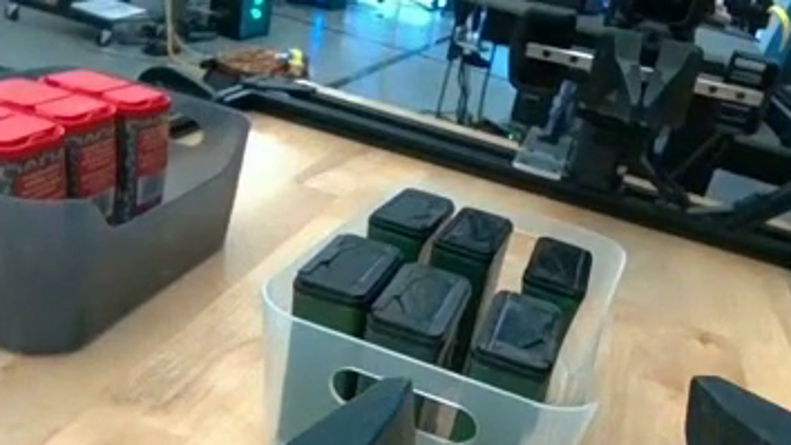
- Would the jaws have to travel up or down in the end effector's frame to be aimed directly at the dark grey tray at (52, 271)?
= down
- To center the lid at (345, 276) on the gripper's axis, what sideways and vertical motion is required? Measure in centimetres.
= 6.4 to the left and 3.8 down
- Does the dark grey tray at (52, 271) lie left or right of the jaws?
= left
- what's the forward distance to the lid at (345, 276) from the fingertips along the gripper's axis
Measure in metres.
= 0.181
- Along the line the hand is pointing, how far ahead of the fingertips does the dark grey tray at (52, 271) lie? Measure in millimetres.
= 205
